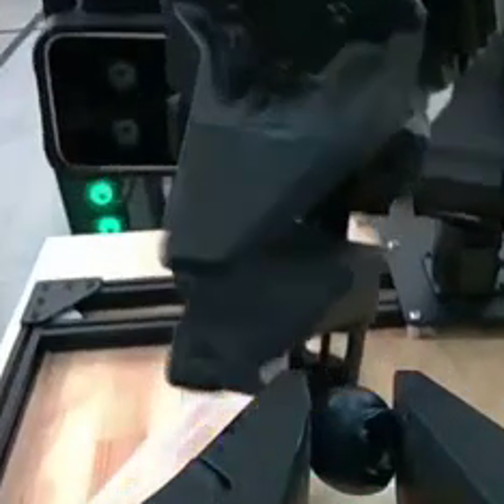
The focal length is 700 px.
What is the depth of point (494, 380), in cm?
53.0
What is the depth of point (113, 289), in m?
0.621
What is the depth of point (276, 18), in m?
0.161
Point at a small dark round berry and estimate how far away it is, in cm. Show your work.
Position in the image: (352, 444)
Edges: (355, 386), (355, 494)
Apparent size = 494 - 386 = 108 px
True size: about 1.6 cm
Distance = focal length * true size / apparent size = 700 * 1.6 / 108 = 10.4 cm
